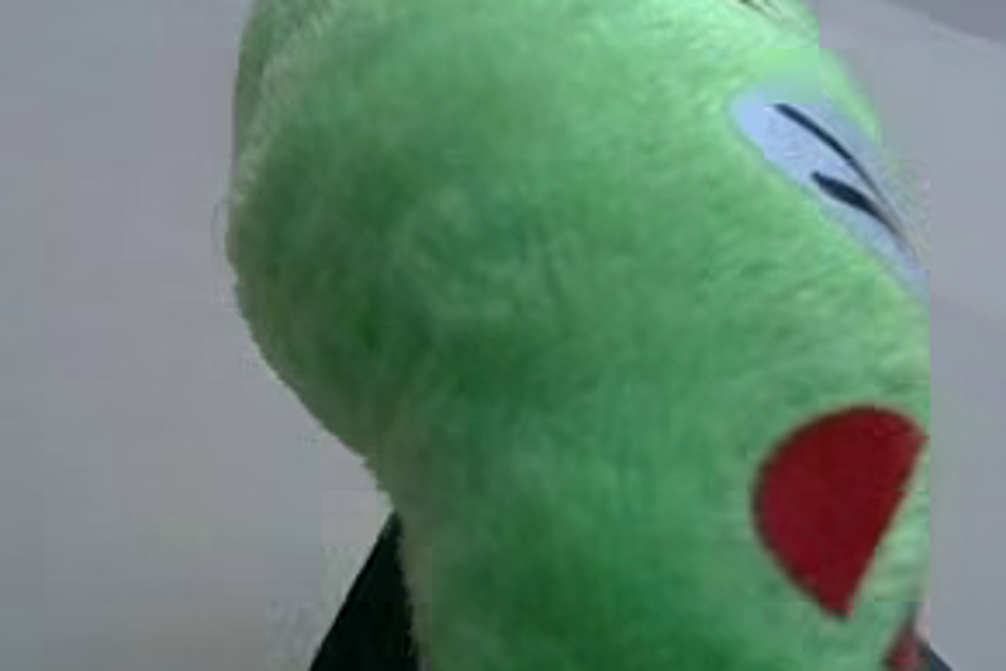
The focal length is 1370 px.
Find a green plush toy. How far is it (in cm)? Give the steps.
Location: (568, 240)
Opposite edges: (408, 580), (927, 410)
Size in pixels = √((927 − 408)² + (580 − 410)²) = 546 px
True size ≈ 2.5 cm
Depth = focal length × true size ÷ size in pixels = 1370 × 2.5 ÷ 546 = 6.3 cm
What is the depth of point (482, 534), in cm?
6.0
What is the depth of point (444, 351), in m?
0.064
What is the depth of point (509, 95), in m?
0.066
